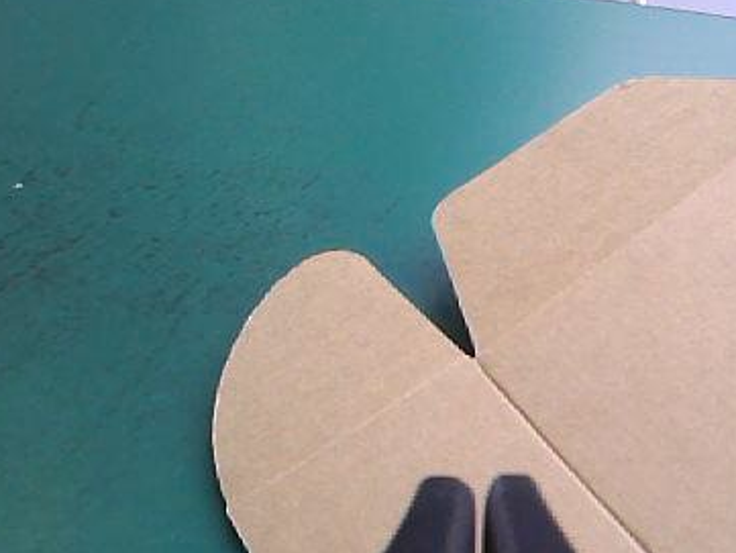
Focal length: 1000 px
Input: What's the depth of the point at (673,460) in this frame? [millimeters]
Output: Approximately 301 millimeters
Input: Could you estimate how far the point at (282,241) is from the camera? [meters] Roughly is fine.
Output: Approximately 0.46 meters
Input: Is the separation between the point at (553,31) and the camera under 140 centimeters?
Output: Yep
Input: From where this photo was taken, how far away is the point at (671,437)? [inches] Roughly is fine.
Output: Approximately 12 inches
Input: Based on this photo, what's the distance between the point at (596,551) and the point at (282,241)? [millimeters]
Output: Approximately 222 millimeters
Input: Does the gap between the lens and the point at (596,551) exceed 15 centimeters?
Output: Yep
